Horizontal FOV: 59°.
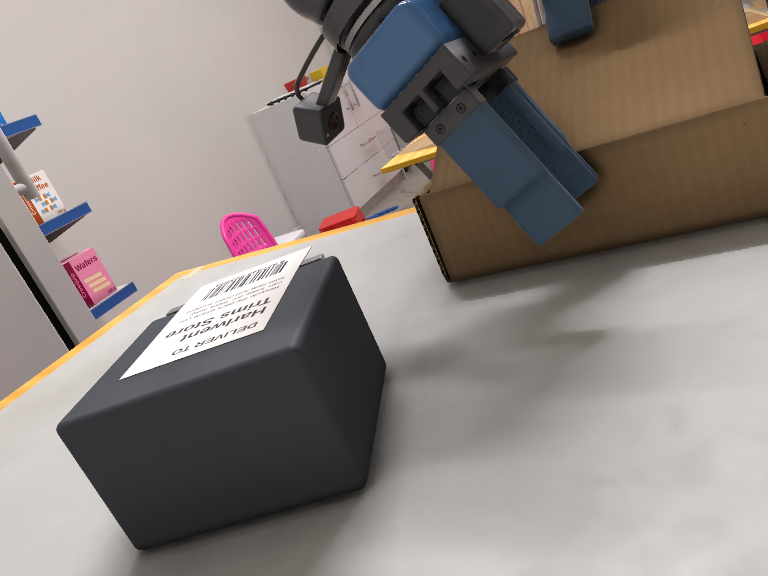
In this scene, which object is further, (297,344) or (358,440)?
(358,440)

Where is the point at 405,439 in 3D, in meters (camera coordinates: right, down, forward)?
(0.010, 0.071, 0.317)

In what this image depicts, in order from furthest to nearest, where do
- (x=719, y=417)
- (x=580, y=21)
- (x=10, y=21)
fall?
(x=10, y=21) > (x=580, y=21) > (x=719, y=417)

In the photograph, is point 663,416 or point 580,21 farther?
point 580,21

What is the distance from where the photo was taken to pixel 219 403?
11.06 inches

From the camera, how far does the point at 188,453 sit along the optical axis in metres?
0.29

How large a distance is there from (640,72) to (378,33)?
176 millimetres

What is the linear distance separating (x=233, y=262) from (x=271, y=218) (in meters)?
3.18

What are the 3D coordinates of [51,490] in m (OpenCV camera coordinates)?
(-0.207, 0.126, 0.422)

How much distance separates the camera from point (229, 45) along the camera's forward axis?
3878mm

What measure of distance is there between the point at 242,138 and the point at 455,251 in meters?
3.57

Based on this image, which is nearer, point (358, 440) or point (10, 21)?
point (358, 440)

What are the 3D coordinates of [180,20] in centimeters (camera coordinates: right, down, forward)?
(-107.3, -141.0, 356.9)

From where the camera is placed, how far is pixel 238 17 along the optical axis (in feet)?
13.11

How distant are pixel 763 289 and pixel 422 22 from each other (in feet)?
0.66

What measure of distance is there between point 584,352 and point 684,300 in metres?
0.06

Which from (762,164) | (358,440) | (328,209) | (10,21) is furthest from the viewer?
(328,209)

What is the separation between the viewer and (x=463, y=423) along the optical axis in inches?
12.19

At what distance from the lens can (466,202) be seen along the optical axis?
43.7 centimetres

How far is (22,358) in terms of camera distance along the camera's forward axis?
0.94 meters

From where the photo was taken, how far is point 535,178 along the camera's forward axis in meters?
0.33

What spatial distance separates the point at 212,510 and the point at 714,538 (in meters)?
0.20

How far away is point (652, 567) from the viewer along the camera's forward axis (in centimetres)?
20.2
